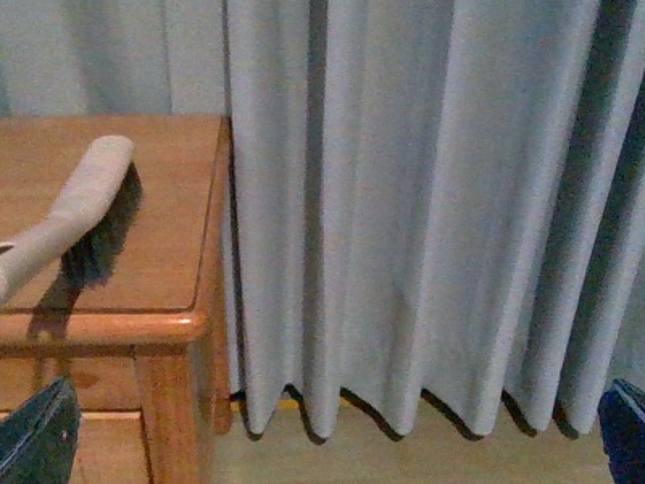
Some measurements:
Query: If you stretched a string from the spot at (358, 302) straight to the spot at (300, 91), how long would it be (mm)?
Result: 321 millimetres
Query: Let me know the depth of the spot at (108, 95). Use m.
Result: 0.751 metres
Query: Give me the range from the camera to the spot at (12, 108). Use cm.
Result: 73.4 centimetres
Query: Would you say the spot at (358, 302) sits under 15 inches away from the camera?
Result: no
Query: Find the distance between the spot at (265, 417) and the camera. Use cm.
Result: 96.9 centimetres
